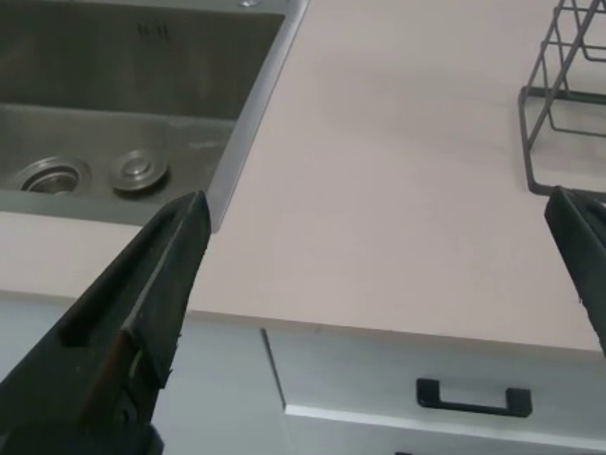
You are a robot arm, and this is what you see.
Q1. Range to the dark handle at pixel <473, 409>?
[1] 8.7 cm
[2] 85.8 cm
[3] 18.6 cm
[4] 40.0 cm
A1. 4

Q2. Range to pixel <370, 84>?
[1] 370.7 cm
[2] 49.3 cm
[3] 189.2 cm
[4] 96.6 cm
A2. 2

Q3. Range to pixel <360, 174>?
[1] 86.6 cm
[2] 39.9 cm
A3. 2

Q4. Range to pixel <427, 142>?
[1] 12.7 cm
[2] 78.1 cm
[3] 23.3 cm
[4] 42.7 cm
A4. 4

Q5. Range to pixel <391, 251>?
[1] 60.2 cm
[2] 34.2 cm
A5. 2

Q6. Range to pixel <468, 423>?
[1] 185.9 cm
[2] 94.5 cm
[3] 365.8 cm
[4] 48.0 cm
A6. 4

